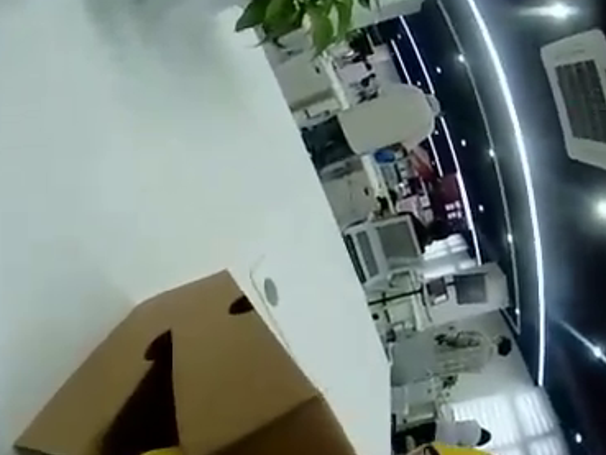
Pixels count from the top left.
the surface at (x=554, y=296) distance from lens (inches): 144
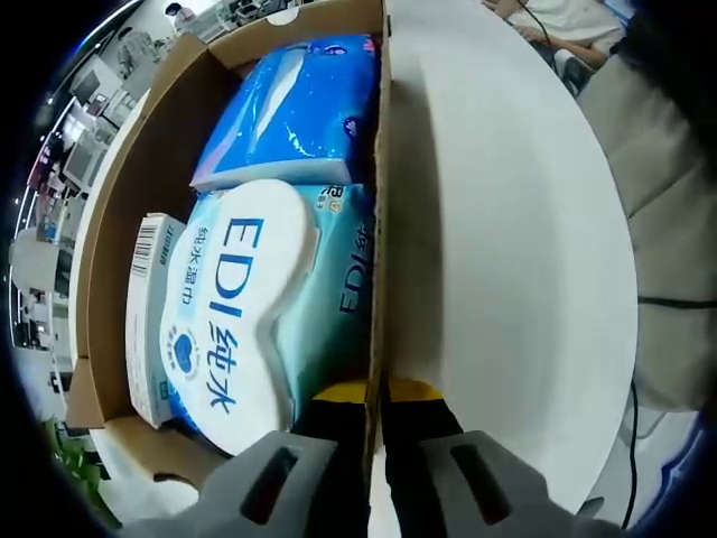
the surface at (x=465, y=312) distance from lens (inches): 5
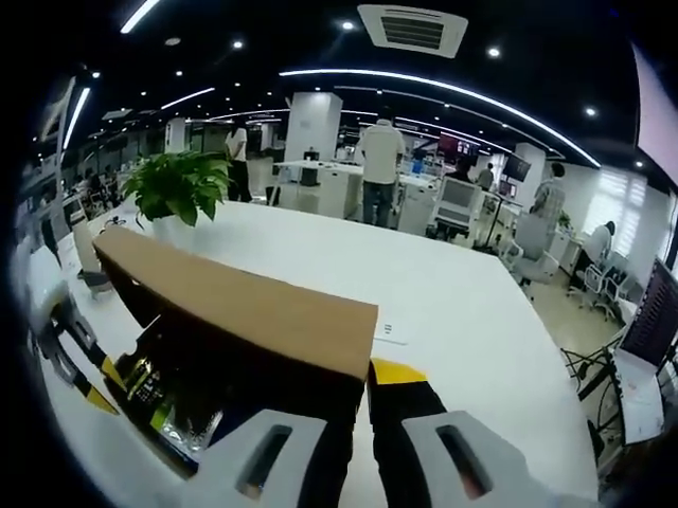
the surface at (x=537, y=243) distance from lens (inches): 78
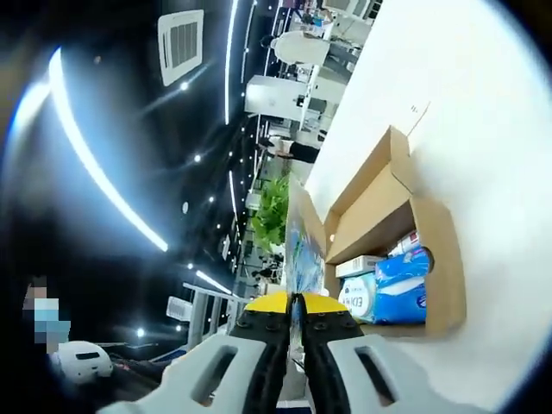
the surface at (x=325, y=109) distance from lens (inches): 152
